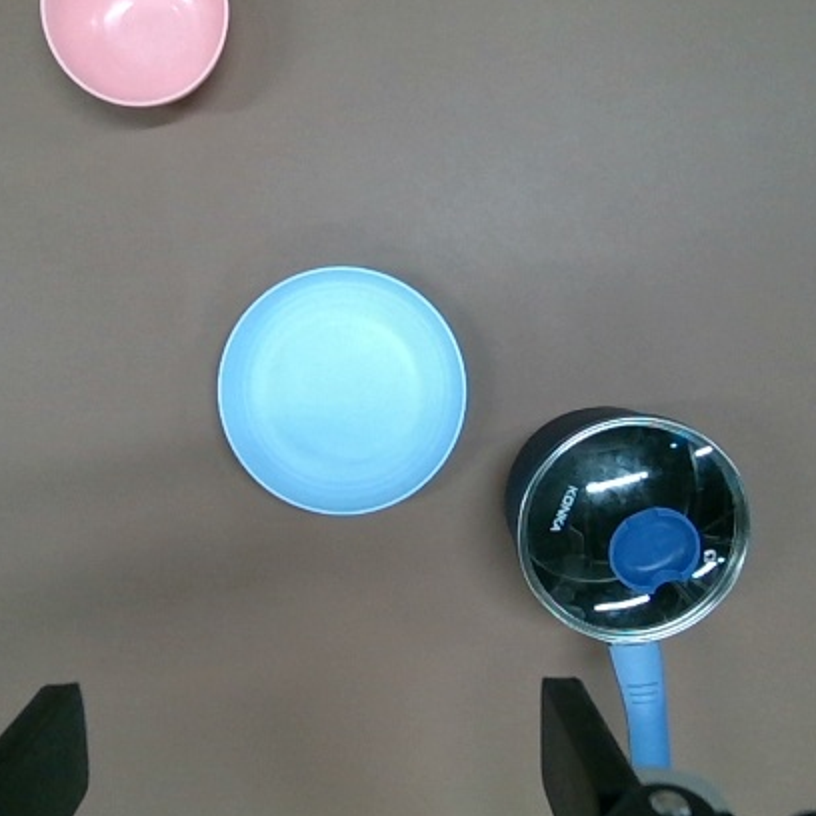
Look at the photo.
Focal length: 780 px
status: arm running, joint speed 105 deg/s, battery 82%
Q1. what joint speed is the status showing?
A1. 105 deg/s

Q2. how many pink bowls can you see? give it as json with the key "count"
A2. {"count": 1}

Q3. Please work out how wide the blue plate at (341, 391) is.
A3. 20.0 cm

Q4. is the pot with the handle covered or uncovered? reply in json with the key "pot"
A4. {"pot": "covered"}

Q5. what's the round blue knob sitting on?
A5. it's on the clear lid of the pot.

